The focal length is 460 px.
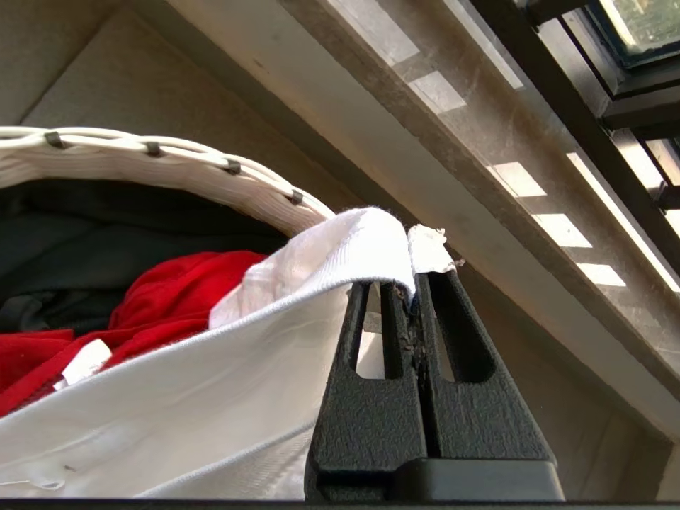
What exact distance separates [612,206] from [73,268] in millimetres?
487

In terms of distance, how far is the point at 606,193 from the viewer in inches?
18.06

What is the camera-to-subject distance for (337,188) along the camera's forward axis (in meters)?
0.618

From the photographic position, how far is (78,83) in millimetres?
462

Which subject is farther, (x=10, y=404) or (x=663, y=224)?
(x=663, y=224)

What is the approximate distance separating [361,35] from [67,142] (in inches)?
8.97

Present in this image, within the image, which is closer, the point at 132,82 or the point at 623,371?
the point at 132,82

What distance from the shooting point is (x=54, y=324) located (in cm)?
21.7

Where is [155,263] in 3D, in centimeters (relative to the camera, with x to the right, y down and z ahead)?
(-9.5, 0.4, 24.1)

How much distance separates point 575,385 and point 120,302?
0.897 m

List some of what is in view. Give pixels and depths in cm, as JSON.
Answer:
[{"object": "red garment", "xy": [13, 353], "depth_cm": 19.8}]

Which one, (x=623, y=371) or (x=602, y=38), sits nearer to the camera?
(x=602, y=38)

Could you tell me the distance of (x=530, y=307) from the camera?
2.368 feet

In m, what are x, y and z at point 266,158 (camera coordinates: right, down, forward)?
(-0.090, -0.117, 0.564)

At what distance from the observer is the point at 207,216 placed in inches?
10.26

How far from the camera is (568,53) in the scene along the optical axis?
37.3cm

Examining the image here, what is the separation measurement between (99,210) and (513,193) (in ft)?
1.141

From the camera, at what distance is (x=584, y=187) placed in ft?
1.485
